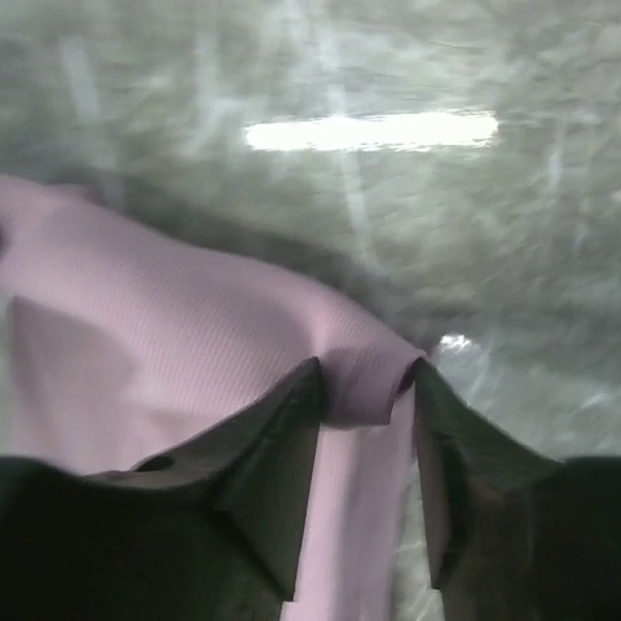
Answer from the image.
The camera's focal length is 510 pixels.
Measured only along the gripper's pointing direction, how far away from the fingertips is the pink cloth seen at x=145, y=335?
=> approx. 1.0 cm
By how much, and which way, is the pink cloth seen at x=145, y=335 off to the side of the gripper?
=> left 6.7 cm
